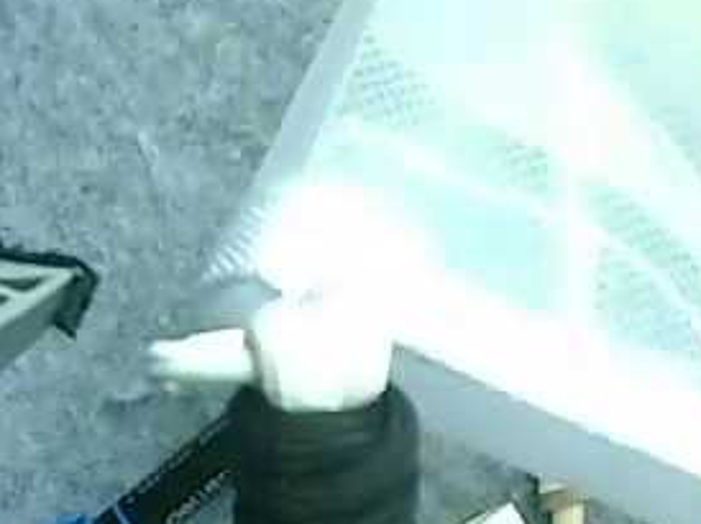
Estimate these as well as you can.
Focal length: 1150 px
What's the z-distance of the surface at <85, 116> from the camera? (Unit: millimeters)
232 mm
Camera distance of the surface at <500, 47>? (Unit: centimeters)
23.2 cm
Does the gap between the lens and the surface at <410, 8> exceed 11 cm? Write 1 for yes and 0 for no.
1
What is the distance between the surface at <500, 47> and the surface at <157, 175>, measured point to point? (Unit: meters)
0.072 m
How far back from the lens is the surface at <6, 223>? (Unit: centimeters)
22.8 cm
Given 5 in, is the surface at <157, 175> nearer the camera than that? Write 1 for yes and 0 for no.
0
